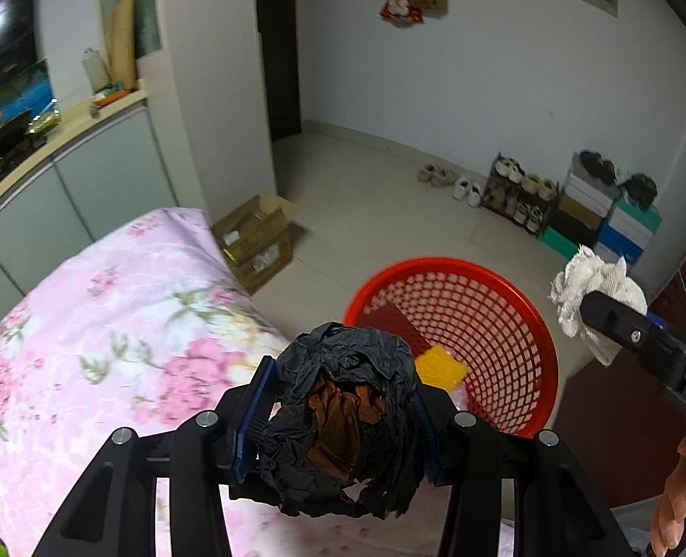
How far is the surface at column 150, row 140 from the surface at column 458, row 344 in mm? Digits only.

1124

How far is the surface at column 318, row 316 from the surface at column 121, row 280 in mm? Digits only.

823

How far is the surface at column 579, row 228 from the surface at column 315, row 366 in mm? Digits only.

1712

